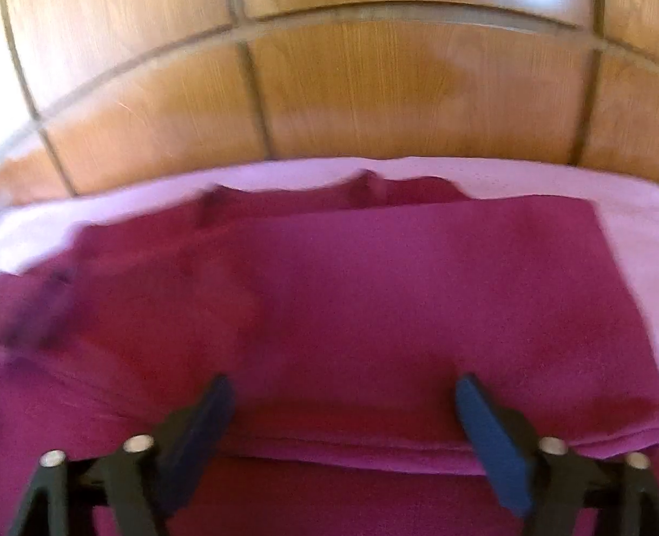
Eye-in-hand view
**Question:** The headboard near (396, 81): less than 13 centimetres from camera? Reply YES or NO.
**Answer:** NO

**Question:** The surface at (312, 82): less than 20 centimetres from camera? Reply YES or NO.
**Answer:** NO

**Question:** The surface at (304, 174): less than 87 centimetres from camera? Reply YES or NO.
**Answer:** YES

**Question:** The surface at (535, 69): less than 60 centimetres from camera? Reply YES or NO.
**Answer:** YES

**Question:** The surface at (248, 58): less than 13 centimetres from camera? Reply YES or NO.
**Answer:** NO

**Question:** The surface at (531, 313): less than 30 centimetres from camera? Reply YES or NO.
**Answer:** YES

